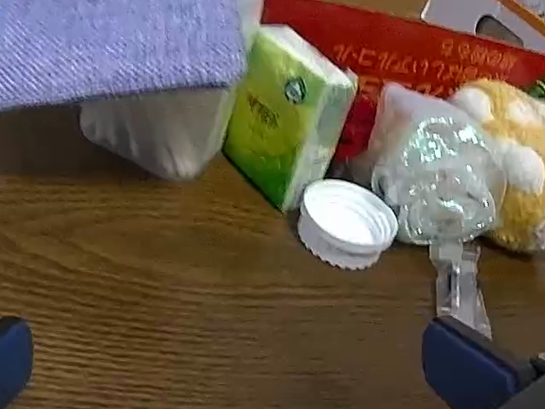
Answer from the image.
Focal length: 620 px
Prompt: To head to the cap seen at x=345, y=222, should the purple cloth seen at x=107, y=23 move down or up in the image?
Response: down

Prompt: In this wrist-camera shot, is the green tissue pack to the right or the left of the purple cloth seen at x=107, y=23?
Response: right

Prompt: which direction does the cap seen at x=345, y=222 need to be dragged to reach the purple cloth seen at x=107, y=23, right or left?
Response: left

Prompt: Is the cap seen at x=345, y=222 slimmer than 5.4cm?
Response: yes

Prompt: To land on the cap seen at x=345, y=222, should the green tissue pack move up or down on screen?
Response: down

